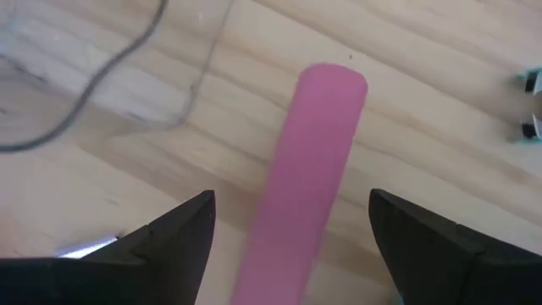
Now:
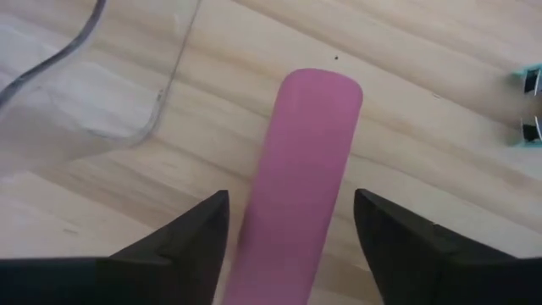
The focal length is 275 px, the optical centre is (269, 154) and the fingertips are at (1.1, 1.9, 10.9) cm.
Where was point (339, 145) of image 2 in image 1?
[345, 131]
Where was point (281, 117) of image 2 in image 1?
[297, 109]
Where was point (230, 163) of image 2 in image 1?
[252, 149]
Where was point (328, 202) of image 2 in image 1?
[331, 189]
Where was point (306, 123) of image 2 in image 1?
[319, 111]
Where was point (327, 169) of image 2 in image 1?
[332, 157]
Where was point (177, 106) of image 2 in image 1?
[208, 95]
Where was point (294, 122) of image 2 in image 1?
[308, 111]
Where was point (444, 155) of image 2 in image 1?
[447, 148]
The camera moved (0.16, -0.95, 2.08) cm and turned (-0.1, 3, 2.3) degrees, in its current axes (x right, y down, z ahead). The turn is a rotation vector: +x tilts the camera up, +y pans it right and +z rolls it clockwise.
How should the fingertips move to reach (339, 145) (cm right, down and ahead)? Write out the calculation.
Match in image 1: (345, 131)
Lens distortion: small
With the camera's turn undone = (345, 131) rotated by (0.1, -3, -2.3) degrees = (329, 128)
Parallax in y = 128 - 145 = -17 px
Pixels from centre = 128 - 154 = -26 px
Depth = (focal length * move down - pixels from centre * move ahead) / parallax = (275 * (-0.95) - (-26) * 2.08) / (-17) = (-261.25 - (-54.08)) / (-17) = -207.17 / (-17) = 12.2 cm
Right of the camera = (x - centre x) * depth / focal length = (339 - 269) * 12.2 / 275 = 3.1 cm
Down from the camera = (y - centre y) * depth / focal length = (145 - 154) * 12.2 / 275 = -0.4 cm
From the fingertips = (right, down, depth) - fingertips = (3.1, -0.4, 12.2) - (1.1, 1.9, 10.9) = (2.0, -2.3, 1.3) cm
Would the fingertips close on that exact spot? no
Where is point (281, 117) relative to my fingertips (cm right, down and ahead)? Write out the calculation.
Match in image 1: (297, 109)
Lens distortion: small
With the camera's turn undone = (297, 109) rotated by (0.1, -3, -2.3) degrees = (281, 108)
Parallax in y = 108 - 117 = -9 px, too small to triangulate
Depth by eye: about 11.4 cm
Right of the camera = (x - centre x) * depth / focal length = (281 - 269) * 11.4 / 275 = 0.5 cm
Down from the camera = (y - centre y) * depth / focal length = (117 - 154) * 11.4 / 275 = -1.5 cm
From the fingertips = (right, down, depth) - fingertips = (0.5, -1.5, 11.4) - (1.1, 1.9, 10.9) = (-0.6, -3.4, 0.5) cm
Would the fingertips close on that exact spot? no
